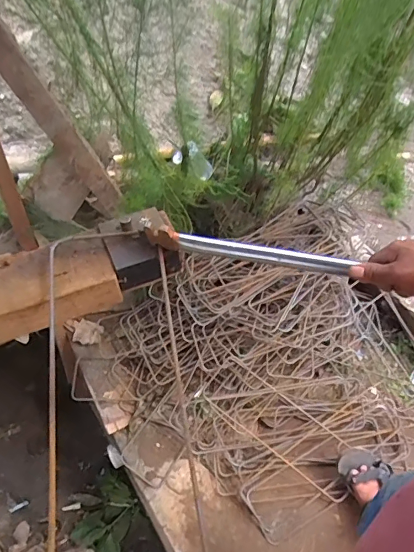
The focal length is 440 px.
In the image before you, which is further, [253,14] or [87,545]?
[87,545]

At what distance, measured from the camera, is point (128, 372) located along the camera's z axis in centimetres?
138.2

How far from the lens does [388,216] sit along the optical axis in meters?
1.70

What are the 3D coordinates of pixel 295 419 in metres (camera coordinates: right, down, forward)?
(0.267, 0.432, 1.320)

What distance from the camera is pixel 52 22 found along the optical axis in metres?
0.88

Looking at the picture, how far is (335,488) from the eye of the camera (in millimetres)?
1190

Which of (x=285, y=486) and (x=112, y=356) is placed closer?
(x=285, y=486)

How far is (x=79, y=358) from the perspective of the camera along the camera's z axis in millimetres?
1438

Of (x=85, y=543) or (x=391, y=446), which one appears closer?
(x=391, y=446)

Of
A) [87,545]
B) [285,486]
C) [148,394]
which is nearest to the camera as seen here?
[285,486]

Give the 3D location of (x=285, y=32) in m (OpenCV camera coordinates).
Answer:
(0.195, -0.602, 1.083)

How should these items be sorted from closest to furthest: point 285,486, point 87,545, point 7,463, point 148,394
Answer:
point 285,486 < point 148,394 < point 87,545 < point 7,463

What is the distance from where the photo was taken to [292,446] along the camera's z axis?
4.144 feet

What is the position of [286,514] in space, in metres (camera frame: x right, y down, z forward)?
(0.214, 0.646, 1.183)

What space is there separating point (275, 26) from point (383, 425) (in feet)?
3.67

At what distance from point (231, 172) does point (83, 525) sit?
53.12 inches

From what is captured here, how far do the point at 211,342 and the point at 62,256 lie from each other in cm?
75.9

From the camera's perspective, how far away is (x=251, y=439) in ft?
4.17

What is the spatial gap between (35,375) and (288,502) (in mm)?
1214

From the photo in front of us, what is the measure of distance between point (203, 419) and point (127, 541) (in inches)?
24.60

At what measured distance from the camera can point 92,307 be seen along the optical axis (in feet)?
1.97

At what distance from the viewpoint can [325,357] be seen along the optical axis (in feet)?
4.39

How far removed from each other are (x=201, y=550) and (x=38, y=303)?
35.54 inches
